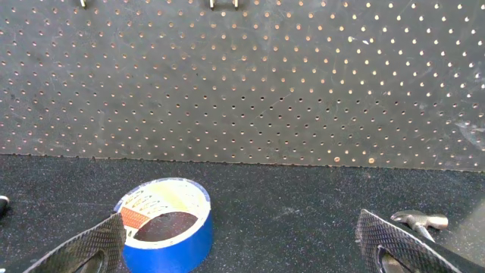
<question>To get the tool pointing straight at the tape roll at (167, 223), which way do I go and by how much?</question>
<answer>3.4 inches to the left / 5.8 inches down</answer>
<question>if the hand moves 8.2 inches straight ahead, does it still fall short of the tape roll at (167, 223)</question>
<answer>no</answer>
